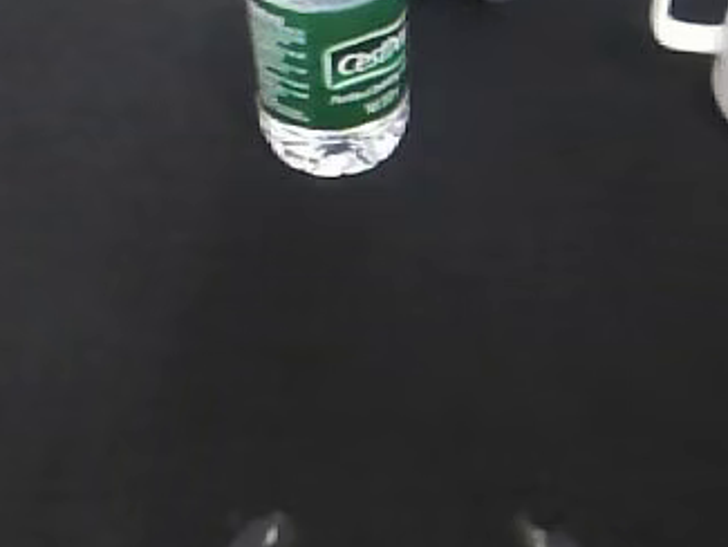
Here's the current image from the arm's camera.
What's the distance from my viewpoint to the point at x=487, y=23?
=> 49.8 cm
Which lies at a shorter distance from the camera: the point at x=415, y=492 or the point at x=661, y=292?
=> The point at x=415, y=492
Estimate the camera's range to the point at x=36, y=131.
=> 45.1 cm
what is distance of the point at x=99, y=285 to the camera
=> 39.2 cm
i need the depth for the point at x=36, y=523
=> 32.6 cm
